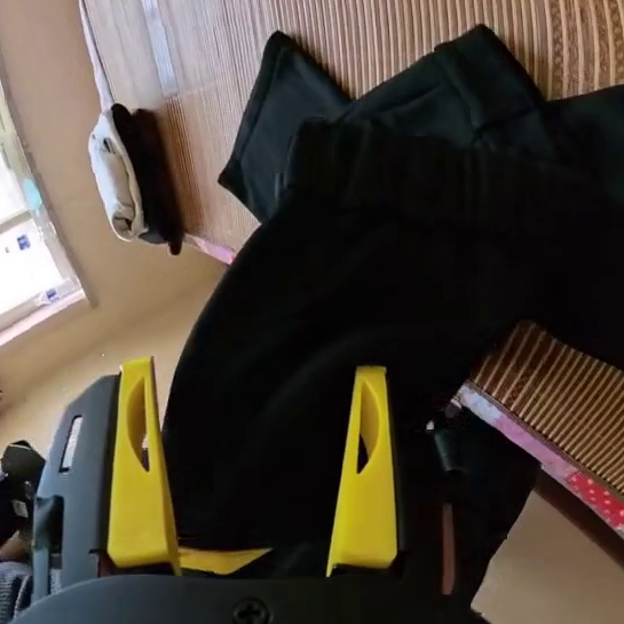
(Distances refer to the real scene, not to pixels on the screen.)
Measured point to point, pixel (x=263, y=112) and pixel (x=254, y=110) are 1.8 cm apart.
From the lens, pixel (x=254, y=110) is about 33.9 cm away.
In this image, the depth of pixel (x=263, y=112) is roughly 33.0 cm.
Pixel (x=277, y=133) lies at roughly 33.3 cm from the camera.
Along the viewing axis, pixel (x=153, y=156) lies beyond pixel (x=254, y=97) by 25.5 cm.
